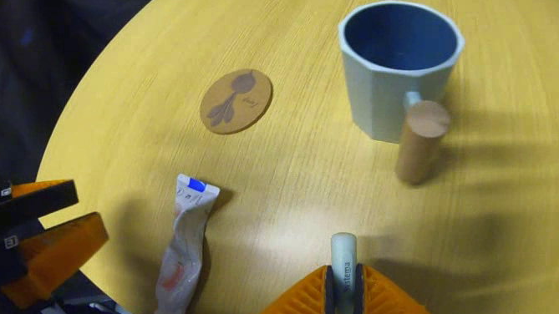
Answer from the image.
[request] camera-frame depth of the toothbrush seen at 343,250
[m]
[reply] 0.128m
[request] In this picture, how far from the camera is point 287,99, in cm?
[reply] 25.6cm
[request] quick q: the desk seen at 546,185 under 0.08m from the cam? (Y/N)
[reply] N
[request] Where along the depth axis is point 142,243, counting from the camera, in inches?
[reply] 9.8in
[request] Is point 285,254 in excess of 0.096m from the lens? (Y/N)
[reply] Y
